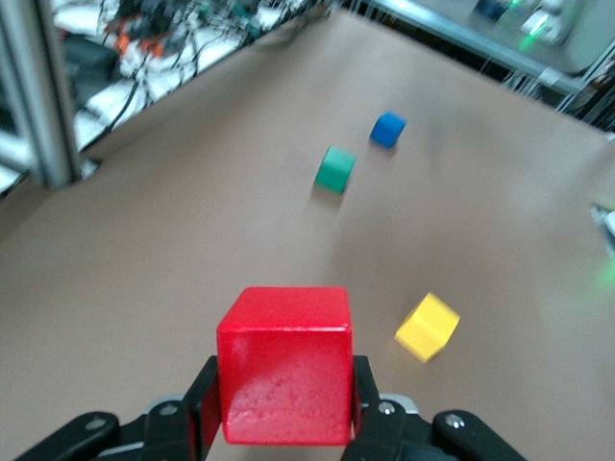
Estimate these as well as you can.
Suppose a radar at the camera lens pinged once. Would the echo off the green cube located at (338,162) arrive after the echo off the red block located at (284,338)?
yes
To approach the red block located at (284,338) from the side facing the blue cube located at (389,125), do I come in from the right or left, in the camera view?
right
If a function returns true when its first argument is farther from the camera, does `check(the blue cube located at (389,125), the red block located at (284,338))` return true?
yes
